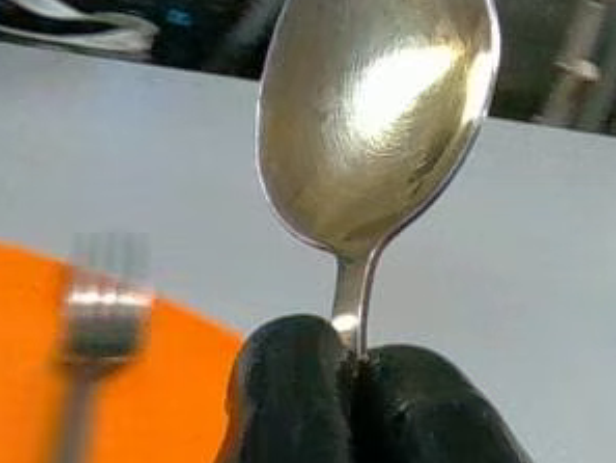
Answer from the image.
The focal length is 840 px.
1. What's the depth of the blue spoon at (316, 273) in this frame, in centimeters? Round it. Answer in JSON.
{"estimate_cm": null}
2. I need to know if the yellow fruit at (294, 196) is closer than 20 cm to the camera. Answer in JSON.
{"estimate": null}
